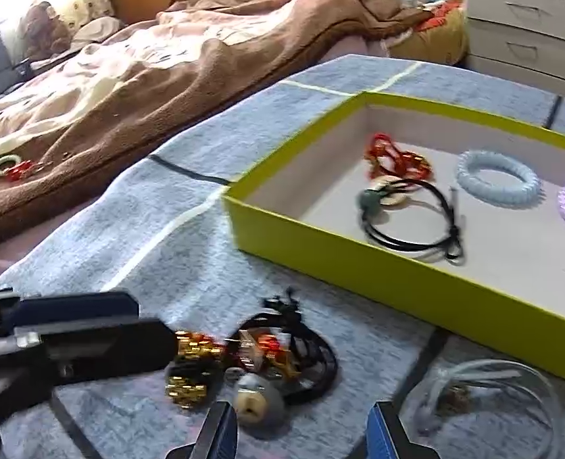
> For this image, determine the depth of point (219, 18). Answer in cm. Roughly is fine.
134 centimetres
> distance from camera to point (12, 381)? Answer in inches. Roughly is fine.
3 inches
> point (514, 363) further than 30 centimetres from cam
no
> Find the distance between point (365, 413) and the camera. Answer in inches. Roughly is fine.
5 inches
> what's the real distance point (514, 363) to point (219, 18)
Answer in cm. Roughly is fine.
150 centimetres
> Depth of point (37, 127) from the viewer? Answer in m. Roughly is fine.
0.66 metres
